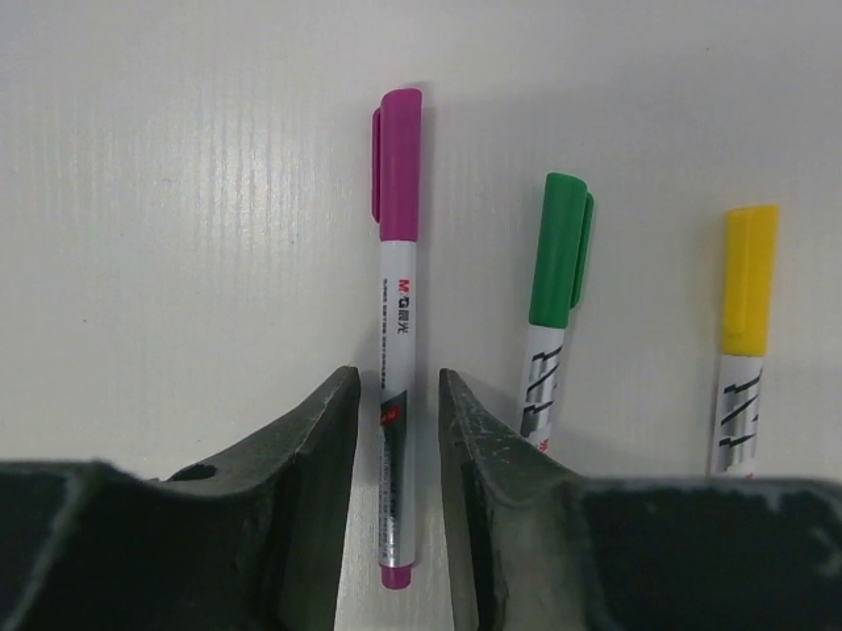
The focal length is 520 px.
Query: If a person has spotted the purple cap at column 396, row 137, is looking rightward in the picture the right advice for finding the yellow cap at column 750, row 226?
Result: Yes
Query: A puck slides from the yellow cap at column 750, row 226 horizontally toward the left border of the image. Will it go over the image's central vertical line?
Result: Yes
